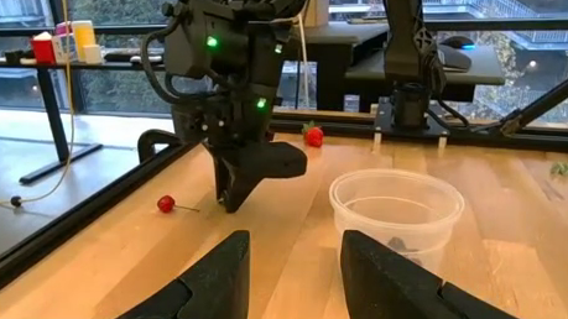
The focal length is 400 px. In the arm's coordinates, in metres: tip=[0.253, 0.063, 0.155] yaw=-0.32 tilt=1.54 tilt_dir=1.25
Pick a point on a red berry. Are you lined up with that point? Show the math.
Red berry: pixel (166, 202)
Going straight down, the gripper lands: below the image
Error right in the image ≈ -0.130 m
Error up in the image ≈ 0.347 m
Image right, in the arm's axes = (cos(yaw), sin(yaw)) = (cos(-0.32), sin(-0.32)) = (0.949, -0.315)
Image up, in the arm's axes = (-sin(yaw), cos(yaw)) = (0.315, 0.949)
Move = error right × image right + error up × image up = -0.130 × (0.949, -0.315) + 0.347 × (0.315, 0.949) = (-0.014, 0.370) m
Target = tip + move = (0.253, 0.063) + (-0.014, 0.370) = (0.239, 0.433) m
Distance to move = √((-0.014)² + 0.370²) = 0.370 m
Lined up (within 0.02 m)? 0.370 ≥ 0.02, so no
